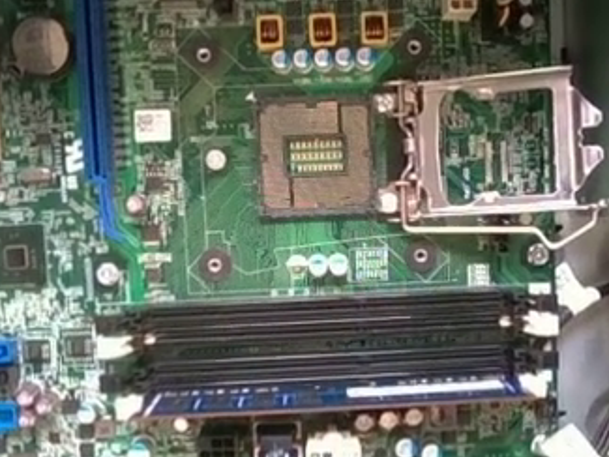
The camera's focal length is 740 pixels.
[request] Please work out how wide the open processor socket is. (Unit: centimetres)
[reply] 4.0 centimetres
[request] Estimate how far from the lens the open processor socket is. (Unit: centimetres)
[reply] 26.7 centimetres
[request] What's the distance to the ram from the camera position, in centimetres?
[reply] 25.4 centimetres
